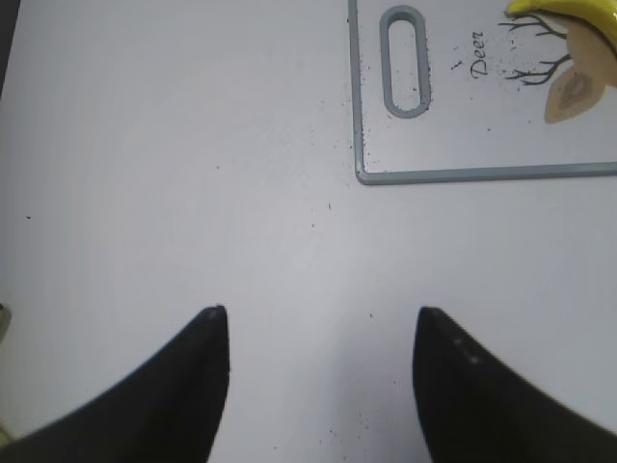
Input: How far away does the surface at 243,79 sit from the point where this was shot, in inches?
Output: 17.4 inches.
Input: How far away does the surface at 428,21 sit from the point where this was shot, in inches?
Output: 17.0 inches.
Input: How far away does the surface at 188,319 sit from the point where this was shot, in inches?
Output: 15.5 inches.
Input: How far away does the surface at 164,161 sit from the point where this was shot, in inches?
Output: 17.0 inches.
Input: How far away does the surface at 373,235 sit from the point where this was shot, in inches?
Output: 15.6 inches.
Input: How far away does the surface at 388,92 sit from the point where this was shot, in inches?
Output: 16.5 inches.
